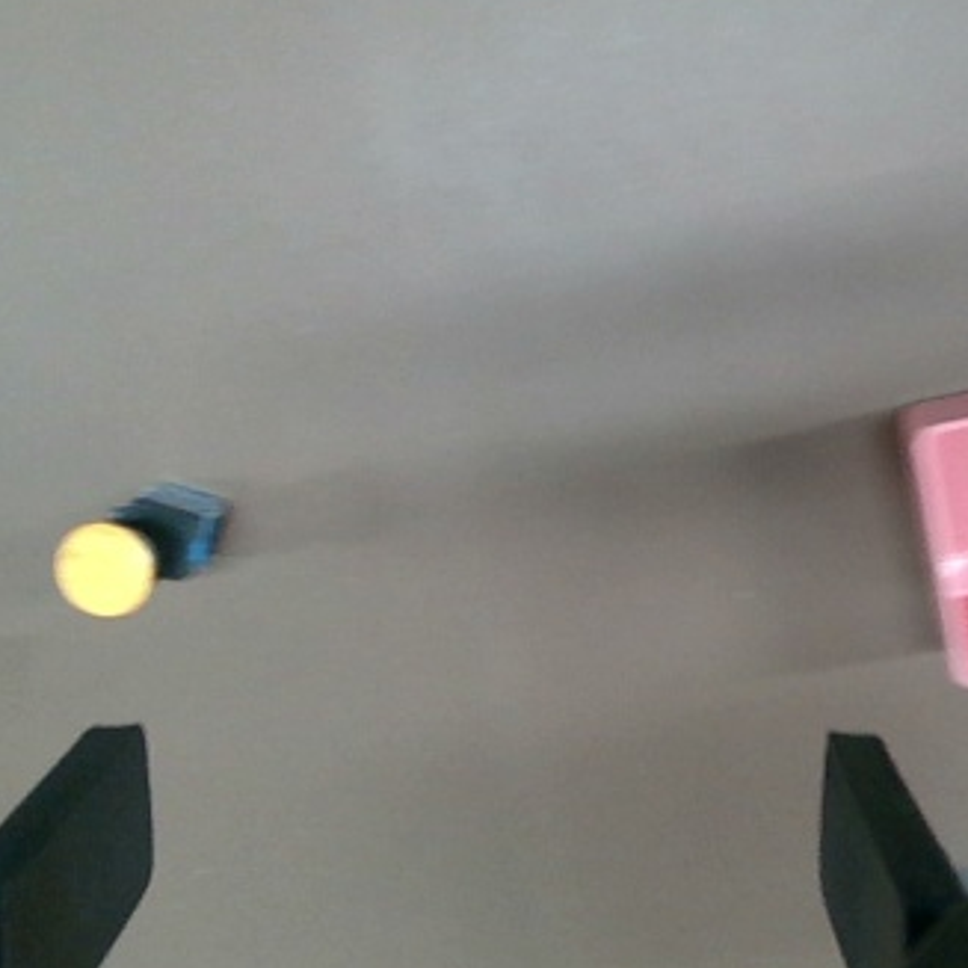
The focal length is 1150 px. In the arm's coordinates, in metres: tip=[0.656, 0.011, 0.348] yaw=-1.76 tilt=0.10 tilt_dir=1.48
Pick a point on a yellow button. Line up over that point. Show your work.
Yellow button: pixel (108, 569)
Where the gripper would land: (617, 379)
Offset right in the image ≈ -0.202 m
Offset up in the image ≈ -0.065 m
Image right, in the arm's axes = (cos(yaw), sin(yaw)) = (cos(-1.76), sin(-1.76)) = (-0.188, -0.982)
Image up, in the arm's axes = (-sin(yaw), cos(yaw)) = (0.982, -0.188)
Move = offset right × image right + offset up × image up = -0.202 × (-0.188, -0.982) + (-0.065) × (0.982, -0.188) = (-0.026, 0.211) m
New position = tip + move = (0.656, 0.011) + (-0.026, 0.211) = (0.630, 0.222) m
Distance to move = √((-0.026)² + 0.211²) = 0.213 m
Lined up to begin with (within 0.02 m)? 0.213 ≥ 0.02, so no
